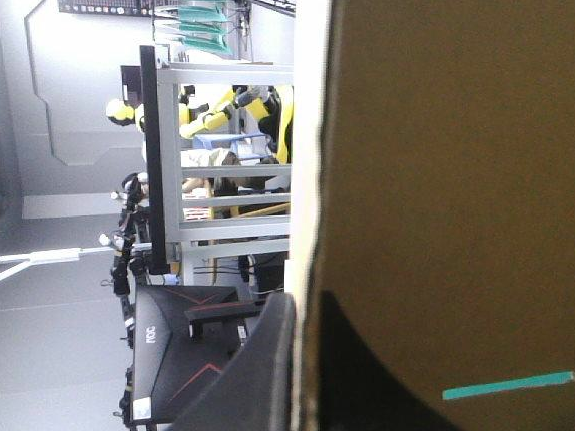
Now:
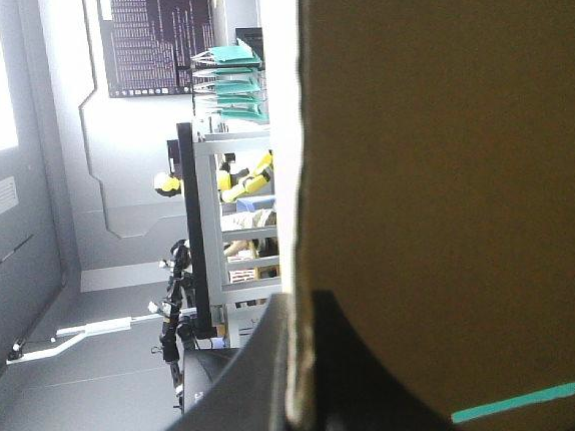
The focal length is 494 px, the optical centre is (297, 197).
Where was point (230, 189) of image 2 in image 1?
[189, 125]
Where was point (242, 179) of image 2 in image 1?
[202, 115]
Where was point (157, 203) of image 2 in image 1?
[109, 132]
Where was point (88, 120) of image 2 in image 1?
[34, 35]
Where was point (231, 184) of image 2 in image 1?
[190, 120]
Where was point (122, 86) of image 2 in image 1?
[74, 0]
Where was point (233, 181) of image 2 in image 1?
[192, 117]
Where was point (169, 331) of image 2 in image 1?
[121, 264]
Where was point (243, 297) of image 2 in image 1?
[198, 235]
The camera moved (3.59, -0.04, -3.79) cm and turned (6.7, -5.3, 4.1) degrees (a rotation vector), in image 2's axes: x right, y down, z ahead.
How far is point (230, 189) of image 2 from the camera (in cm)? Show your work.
Same point in image 1: (189, 125)
Lens distortion: small
Without the rotation = (189, 125) rotated by (-6.7, 5.3, -4.1) degrees = (234, 190)
Parallax in x = 234 − 230 = 4 px, too small to triangulate
Depth by eye ≈ 360.0 cm
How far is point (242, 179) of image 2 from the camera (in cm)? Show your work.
Same point in image 1: (202, 115)
Lens distortion: small
Without the rotation = (202, 115) rotated by (-6.7, 5.3, -4.1) degrees = (246, 179)
Parallax in x = 246 − 242 = 4 px, too small to triangulate
Depth by eye ≈ 359.7 cm
